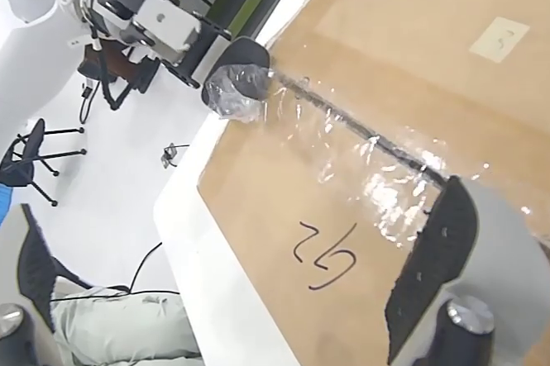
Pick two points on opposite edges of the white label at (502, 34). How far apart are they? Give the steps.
True size ~ 2.1 cm
Edges: (484, 56), (514, 21)
Apparent size = sqrt((514 - 484)**2 + (56 - 21)**2) = 46 px
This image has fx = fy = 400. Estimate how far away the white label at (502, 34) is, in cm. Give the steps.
Distance = focal length * true size / apparent size = 400 * 2.1 / 46 = 18.3 cm
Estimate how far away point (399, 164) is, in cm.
19.6
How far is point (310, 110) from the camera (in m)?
0.262
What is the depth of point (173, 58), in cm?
31.2
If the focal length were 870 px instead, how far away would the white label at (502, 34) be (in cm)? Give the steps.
Distance = focal length * true size / apparent size = 870 * 2.1 / 46 = 39.7 cm
